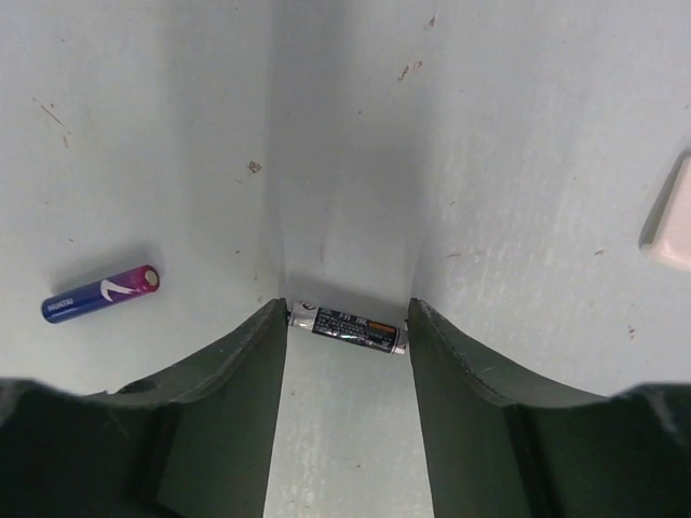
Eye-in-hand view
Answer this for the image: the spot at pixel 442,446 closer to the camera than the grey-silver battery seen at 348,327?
yes

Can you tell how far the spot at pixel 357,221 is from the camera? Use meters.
It's about 0.144 m away.

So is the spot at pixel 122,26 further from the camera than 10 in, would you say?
no

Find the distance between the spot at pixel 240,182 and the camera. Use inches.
5.6 in.

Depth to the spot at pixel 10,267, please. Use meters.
That's 0.156 m.

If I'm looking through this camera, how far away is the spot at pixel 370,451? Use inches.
Roughly 6.7 in from the viewpoint.

